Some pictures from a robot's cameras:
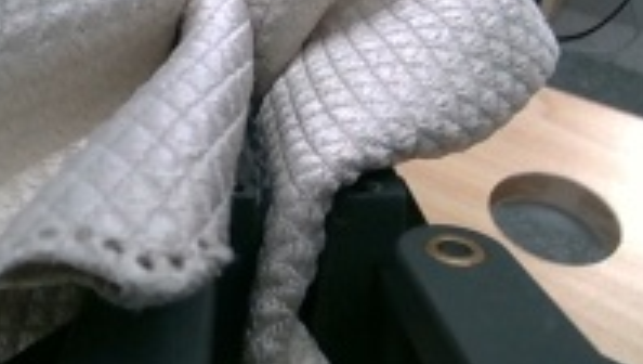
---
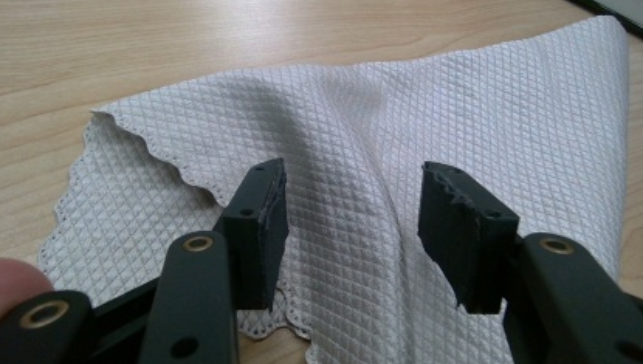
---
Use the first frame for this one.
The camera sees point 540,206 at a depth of 312mm.
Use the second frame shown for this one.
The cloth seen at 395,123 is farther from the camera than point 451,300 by 23mm.
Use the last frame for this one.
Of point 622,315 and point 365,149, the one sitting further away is point 365,149.
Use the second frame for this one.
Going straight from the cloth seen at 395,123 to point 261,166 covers 61mm.
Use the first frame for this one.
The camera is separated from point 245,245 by 82mm.
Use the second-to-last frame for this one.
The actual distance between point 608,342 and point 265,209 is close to 217mm.
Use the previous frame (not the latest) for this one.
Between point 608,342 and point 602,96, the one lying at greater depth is point 602,96.
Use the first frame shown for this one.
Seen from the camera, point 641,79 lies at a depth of 1482mm.
